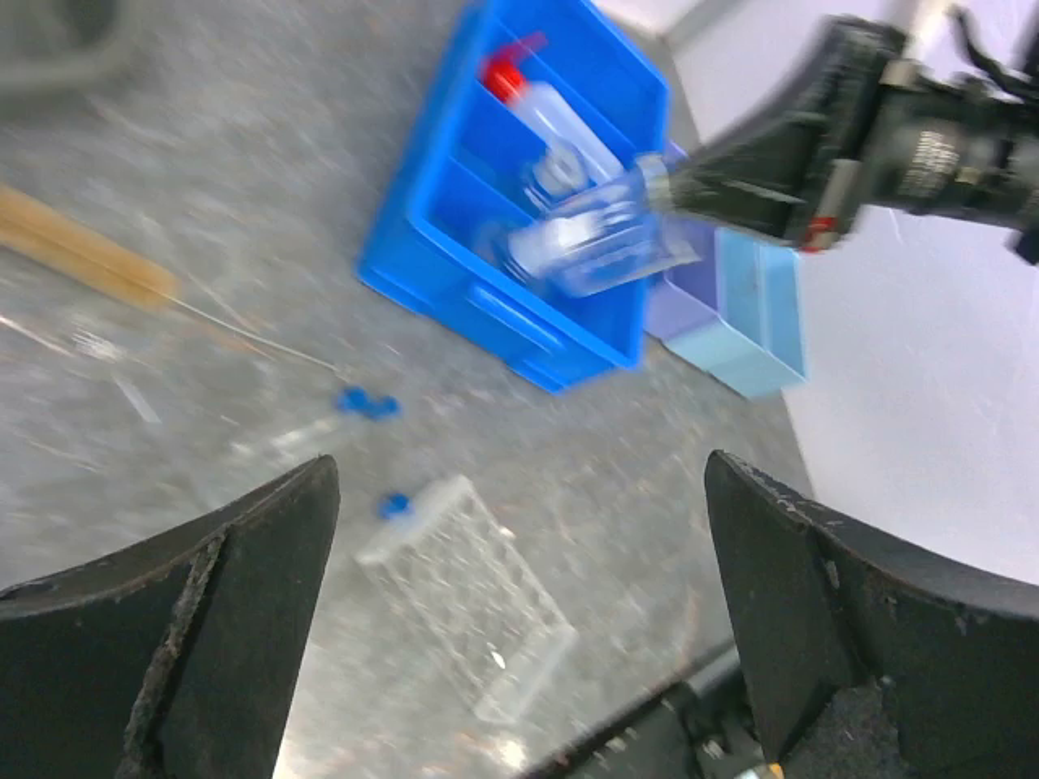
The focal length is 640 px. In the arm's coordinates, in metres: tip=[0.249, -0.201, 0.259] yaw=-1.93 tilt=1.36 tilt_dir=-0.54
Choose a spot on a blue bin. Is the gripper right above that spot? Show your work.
Blue bin: at (471, 150)
Spot straight below the gripper: (225, 580)
Gap right in the image ≈ 0.125 m
Gap up in the image ≈ 0.352 m
Image right, in the arm's axes = (cos(yaw), sin(yaw)) = (cos(-1.93), sin(-1.93)) = (-0.352, -0.936)
Image up, in the arm's axes = (-sin(yaw), cos(yaw)) = (0.936, -0.352)
Move = gap right × image right + gap up × image up = 0.125 × (-0.352, -0.936) + 0.352 × (0.936, -0.352) = (0.285, -0.241) m
New position = tip + move = (0.249, -0.201) + (0.285, -0.241) = (0.534, -0.442) m
Distance to move = √(0.285² + (-0.241)²) = 0.373 m
Lined up (within 0.02 m)? 0.373 ≥ 0.02, so no
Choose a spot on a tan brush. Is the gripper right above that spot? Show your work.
Tan brush: at (34, 228)
Spot straight below the gripper: (225, 580)
Gap right in the image ≈ -0.121 m
Gap up in the image ≈ 0.150 m
Image right, in the arm's axes = (cos(yaw), sin(yaw)) = (cos(-1.93), sin(-1.93)) = (-0.352, -0.936)
Image up, in the arm's axes = (-sin(yaw), cos(yaw)) = (0.936, -0.352)
Move = gap right × image right + gap up × image up = -0.121 × (-0.352, -0.936) + 0.150 × (0.936, -0.352) = (0.183, 0.060) m
New position = tip + move = (0.249, -0.201) + (0.183, 0.060) = (0.432, -0.141) m
Distance to move = √(0.183² + 0.060²) = 0.193 m
Lined up (within 0.02 m)? 0.193 ≥ 0.02, so no
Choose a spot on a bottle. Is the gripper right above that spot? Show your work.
Bottle: at (578, 161)
Spot straight below the gripper: (225, 580)
Gap right in the image ≈ 0.169 m
Gap up in the image ≈ 0.305 m
Image right, in the arm's axes = (cos(yaw), sin(yaw)) = (cos(-1.93), sin(-1.93)) = (-0.352, -0.936)
Image up, in the arm's axes = (-sin(yaw), cos(yaw)) = (0.936, -0.352)
Move = gap right × image right + gap up × image up = 0.169 × (-0.352, -0.936) + 0.305 × (0.936, -0.352) = (0.226, -0.266) m
New position = tip + move = (0.249, -0.201) + (0.226, -0.266) = (0.475, -0.467) m
Distance to move = √(0.226² + (-0.266)²) = 0.349 m
Lined up (within 0.02 m)? 0.349 ≥ 0.02, so no
